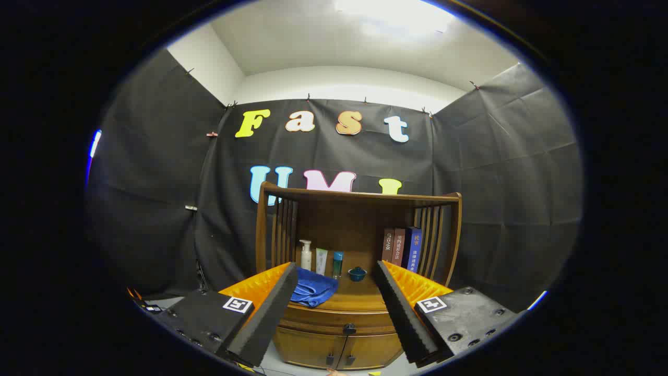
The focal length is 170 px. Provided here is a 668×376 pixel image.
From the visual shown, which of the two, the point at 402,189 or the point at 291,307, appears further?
the point at 402,189

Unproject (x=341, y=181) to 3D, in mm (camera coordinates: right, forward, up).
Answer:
(22, 1137, 100)

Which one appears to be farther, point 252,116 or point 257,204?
point 252,116

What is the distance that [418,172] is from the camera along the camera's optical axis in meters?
1.164

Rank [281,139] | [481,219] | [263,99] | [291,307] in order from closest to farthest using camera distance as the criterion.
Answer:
[291,307] < [481,219] < [281,139] < [263,99]

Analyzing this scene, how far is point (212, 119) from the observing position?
108.1 centimetres

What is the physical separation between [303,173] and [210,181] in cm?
77.9

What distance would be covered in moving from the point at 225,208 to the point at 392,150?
4.449 feet

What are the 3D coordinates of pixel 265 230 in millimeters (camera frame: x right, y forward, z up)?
(-194, 424, -110)

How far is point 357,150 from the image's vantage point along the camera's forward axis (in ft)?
3.934

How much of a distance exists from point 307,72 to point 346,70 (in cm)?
49.7

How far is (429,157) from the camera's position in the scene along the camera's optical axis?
1.203 m

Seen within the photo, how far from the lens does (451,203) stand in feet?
1.393

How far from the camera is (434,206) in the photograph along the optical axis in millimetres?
541

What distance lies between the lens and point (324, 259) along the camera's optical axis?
64.3 centimetres

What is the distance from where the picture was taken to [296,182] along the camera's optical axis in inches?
44.70

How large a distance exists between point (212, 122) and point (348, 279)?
67.19 inches

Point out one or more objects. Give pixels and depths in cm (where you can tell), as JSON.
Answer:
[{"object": "folded blue towel", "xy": [313, 290], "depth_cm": 41.7}, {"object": "small blue lidded bowl", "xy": [357, 273], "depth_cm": 59.4}, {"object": "white pump bottle", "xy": [306, 255], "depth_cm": 64.2}, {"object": "countertop", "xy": [354, 298], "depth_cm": 45.9}, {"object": "wooden cabinet", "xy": [334, 339]}, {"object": "teal bottle", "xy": [338, 262], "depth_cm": 63.3}]
